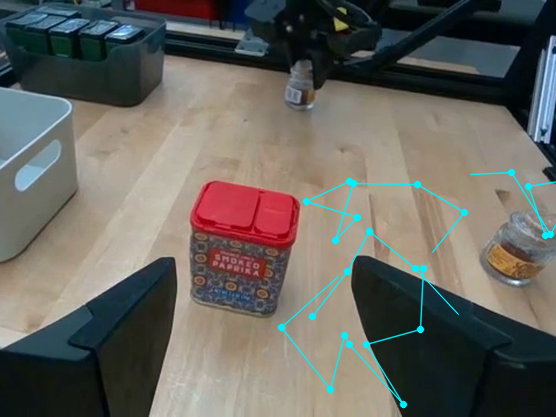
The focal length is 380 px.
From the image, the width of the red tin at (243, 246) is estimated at 2.4 in.
